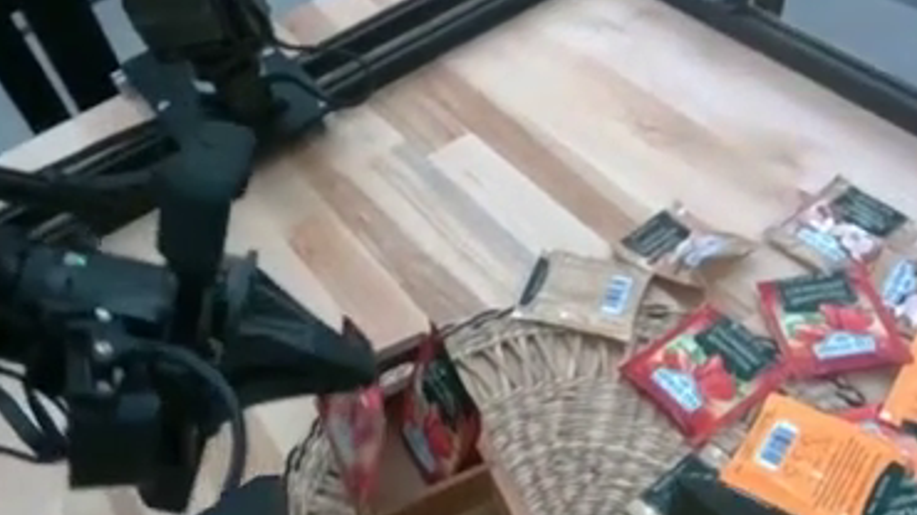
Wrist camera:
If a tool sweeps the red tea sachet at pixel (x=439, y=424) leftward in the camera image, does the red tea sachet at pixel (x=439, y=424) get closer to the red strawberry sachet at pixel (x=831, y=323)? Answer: no
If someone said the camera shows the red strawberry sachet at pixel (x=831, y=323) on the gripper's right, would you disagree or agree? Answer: agree
